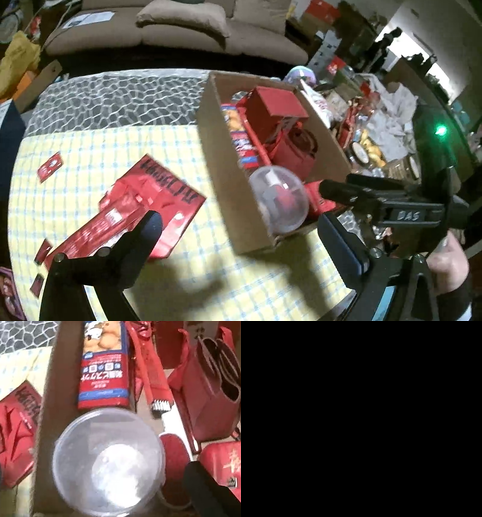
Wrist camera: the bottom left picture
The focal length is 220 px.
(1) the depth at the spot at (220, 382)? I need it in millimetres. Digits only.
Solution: 228
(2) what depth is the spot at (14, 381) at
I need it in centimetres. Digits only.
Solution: 39.9
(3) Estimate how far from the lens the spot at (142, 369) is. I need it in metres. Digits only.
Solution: 0.288
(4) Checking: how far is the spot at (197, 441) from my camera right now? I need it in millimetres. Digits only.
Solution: 295
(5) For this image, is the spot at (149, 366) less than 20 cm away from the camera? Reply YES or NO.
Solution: NO
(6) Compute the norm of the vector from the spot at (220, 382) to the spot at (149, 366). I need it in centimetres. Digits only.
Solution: 11.7
